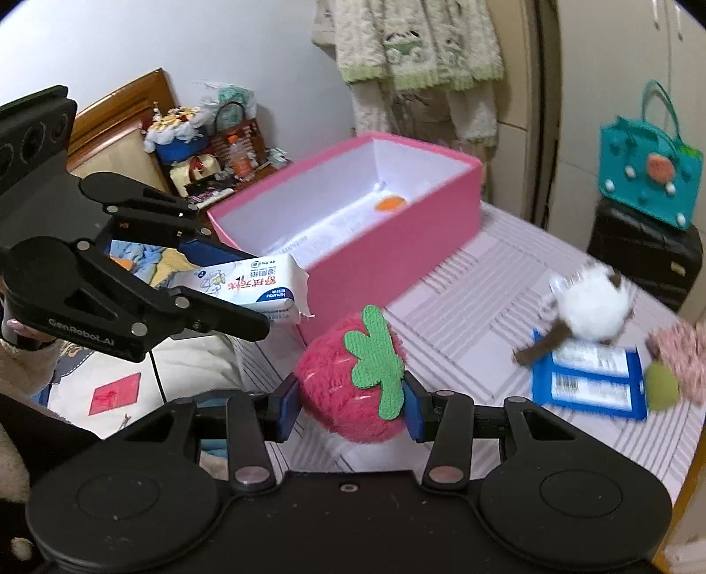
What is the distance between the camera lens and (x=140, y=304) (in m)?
0.13

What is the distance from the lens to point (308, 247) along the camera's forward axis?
1.516 ft

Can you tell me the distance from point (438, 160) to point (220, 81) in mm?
1185

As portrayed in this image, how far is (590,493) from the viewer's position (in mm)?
40

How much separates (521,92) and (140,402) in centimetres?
149.9

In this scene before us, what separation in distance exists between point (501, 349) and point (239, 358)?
0.923 ft

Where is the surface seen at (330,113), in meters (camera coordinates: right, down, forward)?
(-0.087, -0.929, 1.387)

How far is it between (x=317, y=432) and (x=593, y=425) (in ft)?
0.84

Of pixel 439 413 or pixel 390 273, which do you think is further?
pixel 390 273

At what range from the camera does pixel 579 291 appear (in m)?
0.26

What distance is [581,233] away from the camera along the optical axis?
92.3 centimetres

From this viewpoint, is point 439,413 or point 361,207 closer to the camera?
point 439,413

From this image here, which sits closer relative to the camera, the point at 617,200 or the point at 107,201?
the point at 107,201

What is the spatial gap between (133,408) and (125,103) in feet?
3.73

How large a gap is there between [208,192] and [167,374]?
0.69 meters

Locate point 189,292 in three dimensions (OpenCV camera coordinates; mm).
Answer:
(-77, -7, 146)

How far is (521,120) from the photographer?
96.0cm

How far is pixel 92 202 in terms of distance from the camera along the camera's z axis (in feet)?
0.47

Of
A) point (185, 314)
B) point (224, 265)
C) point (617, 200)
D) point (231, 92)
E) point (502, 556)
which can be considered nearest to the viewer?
point (502, 556)

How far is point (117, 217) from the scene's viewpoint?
151 millimetres

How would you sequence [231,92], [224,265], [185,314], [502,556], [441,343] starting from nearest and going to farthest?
1. [502,556]
2. [185,314]
3. [224,265]
4. [441,343]
5. [231,92]

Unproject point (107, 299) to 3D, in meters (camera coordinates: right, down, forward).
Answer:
(-0.106, -0.003, 0.116)

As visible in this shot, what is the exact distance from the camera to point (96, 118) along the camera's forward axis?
0.84 metres
